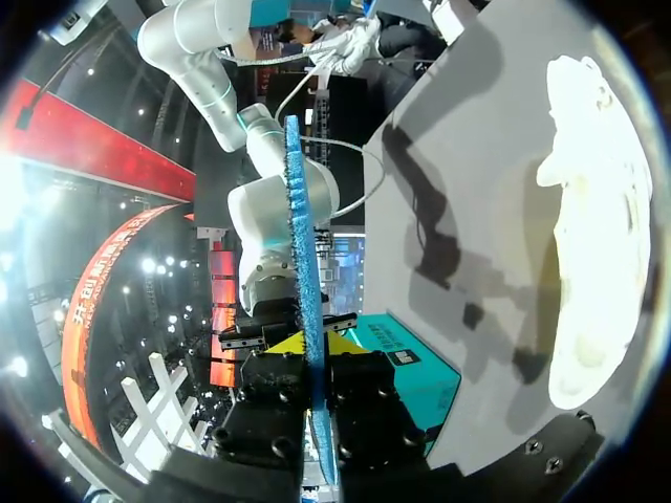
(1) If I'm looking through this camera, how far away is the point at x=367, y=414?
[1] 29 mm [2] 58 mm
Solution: 2
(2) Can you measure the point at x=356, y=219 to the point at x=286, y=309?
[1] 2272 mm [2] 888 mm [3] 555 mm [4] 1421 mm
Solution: 1
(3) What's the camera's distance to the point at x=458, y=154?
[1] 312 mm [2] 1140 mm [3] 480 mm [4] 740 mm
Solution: 1
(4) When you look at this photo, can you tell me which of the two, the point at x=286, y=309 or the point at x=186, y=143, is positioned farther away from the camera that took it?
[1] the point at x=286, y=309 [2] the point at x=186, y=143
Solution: 2
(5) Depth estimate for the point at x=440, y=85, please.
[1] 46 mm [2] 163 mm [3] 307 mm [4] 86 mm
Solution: 3
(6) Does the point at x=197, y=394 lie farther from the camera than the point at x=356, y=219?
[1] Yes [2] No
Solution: 1
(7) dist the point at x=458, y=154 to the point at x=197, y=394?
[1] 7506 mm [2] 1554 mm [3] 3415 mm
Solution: 1
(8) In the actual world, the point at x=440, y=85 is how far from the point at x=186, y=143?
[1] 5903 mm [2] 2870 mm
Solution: 1
